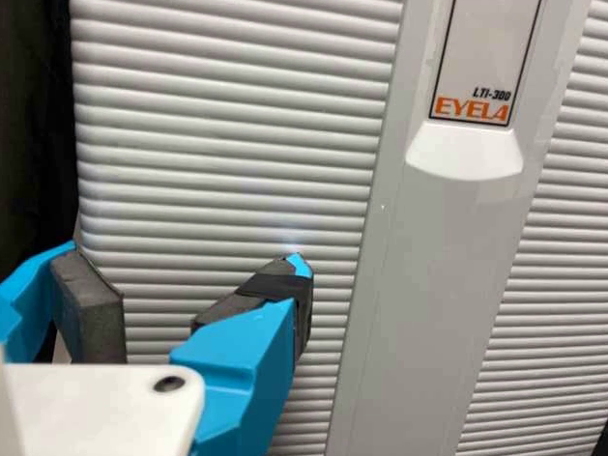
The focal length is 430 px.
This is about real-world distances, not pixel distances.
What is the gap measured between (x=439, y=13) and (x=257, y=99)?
7.9 cm

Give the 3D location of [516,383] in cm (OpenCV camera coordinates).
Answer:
(12.3, 9.0, 25.5)

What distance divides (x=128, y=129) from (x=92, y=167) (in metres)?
0.02

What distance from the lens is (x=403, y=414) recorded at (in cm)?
24.1

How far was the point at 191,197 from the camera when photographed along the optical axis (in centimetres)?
17.8

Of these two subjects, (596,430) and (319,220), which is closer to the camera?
(319,220)

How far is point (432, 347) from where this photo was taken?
22.8 centimetres

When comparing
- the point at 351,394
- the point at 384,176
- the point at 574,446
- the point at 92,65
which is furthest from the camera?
the point at 574,446

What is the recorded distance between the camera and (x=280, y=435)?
0.23 metres

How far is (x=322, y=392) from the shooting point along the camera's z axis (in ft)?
0.74

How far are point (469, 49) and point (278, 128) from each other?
86 mm

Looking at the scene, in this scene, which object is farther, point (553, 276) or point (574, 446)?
point (574, 446)

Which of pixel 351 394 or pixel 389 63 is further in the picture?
pixel 351 394

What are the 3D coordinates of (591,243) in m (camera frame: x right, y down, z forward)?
(0.151, 0.008, 0.230)

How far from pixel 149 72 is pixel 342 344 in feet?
0.49

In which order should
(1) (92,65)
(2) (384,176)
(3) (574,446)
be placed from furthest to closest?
(3) (574,446) > (2) (384,176) > (1) (92,65)

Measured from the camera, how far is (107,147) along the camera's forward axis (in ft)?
0.54

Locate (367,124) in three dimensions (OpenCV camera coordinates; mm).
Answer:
(27, -43, 181)

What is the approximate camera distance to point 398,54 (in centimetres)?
17.3

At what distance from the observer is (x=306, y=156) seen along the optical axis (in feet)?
0.59

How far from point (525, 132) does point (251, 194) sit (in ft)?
0.41

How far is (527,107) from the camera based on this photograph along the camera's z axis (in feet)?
0.64

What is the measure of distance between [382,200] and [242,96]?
0.246 ft
